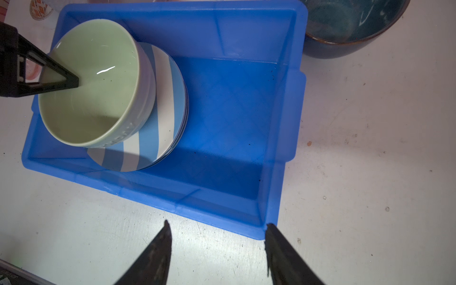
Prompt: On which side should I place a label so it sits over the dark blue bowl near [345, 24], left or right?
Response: right

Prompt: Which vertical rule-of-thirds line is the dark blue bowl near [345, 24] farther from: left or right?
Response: left

